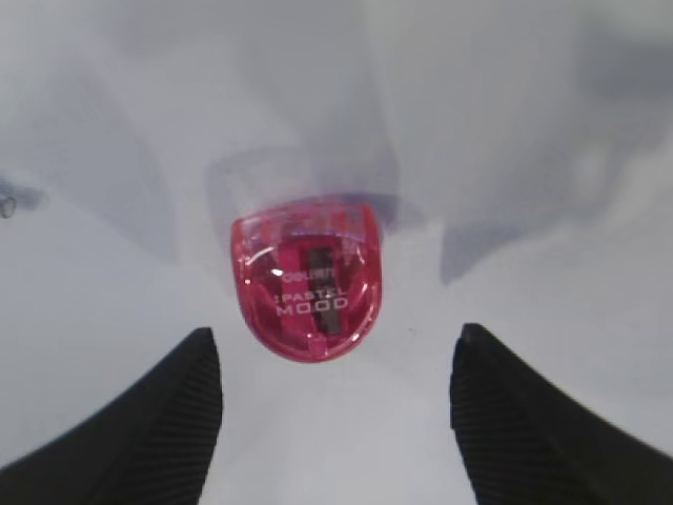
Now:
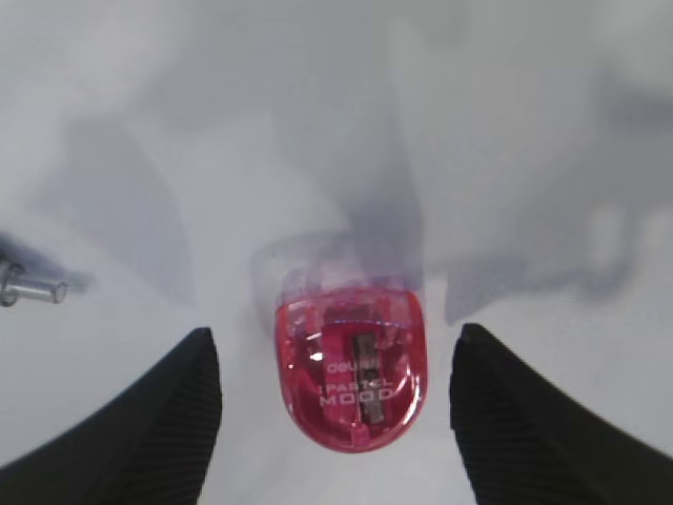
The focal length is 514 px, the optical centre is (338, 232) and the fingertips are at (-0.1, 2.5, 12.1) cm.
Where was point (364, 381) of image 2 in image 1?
[319, 290]
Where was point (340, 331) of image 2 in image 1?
[296, 244]
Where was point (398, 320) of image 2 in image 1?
[353, 232]
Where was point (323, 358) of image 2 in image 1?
[279, 270]
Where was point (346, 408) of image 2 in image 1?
[303, 318]
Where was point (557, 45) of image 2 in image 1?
out of view
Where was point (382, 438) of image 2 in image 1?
[339, 347]
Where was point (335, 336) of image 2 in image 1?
[292, 248]
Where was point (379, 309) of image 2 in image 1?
[335, 223]
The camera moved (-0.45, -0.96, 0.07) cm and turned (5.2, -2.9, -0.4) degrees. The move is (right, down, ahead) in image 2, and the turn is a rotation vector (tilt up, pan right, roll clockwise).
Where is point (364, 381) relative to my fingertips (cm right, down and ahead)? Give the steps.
Same point in image 1: (319, 290)
Lens distortion: small
With the camera's turn undone = (319, 290) rotated by (-5.2, 2.9, 0.4) degrees = (344, 338)
Disparity in y = 338 - 381 = -43 px
Pixels from centre = 338 - 232 = 106 px
Depth = (focal length * move down - pixels from centre * move ahead) / disparity = (514 * (-0.96) - 106 * 0.07) / (-43) = (-493.44 - 7.42) / (-43) = -500.86 / (-43) = 11.6 cm
Right of the camera = (x - centre x) * depth / focal length = (364 - 338) * 11.6 / 514 = 0.6 cm
Down from the camera = (y - centre y) * depth / focal length = (381 - 232) * 11.6 / 514 = 3.4 cm
Offset = (right, down, depth) - fingertips = (0.6, 3.4, 11.6) - (-0.1, 2.5, 12.1) = (0.7, 0.9, -0.5) cm
Between the fingers? yes
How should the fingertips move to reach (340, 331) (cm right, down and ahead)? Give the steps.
Same point in image 1: (296, 244)
Lens distortion: small
With the camera's turn undone = (296, 244) rotated by (-5.2, 2.9, 0.4) degrees = (322, 291)
Disparity in y = 291 - 331 = -40 px
Pixels from centre = 291 - 232 = 59 px
Depth = (focal length * move down - pixels from centre * move ahead) / disparity = (514 * (-0.96) - 59 * 0.07) / (-40) = (-493.44 - 4.13) / (-40) = -497.57 / (-40) = 12.4 cm
Right of the camera = (x - centre x) * depth / focal length = (340 - 338) * 12.4 / 514 = 0.0 cm
Down from the camera = (y - centre y) * depth / focal length = (331 - 232) * 12.4 / 514 = 2.4 cm
Offset = (right, down, depth) - fingertips = (0.0, 2.4, 12.4) - (-0.1, 2.5, 12.1) = (0.1, -0.1, 0.3) cm
Between the fingers? yes
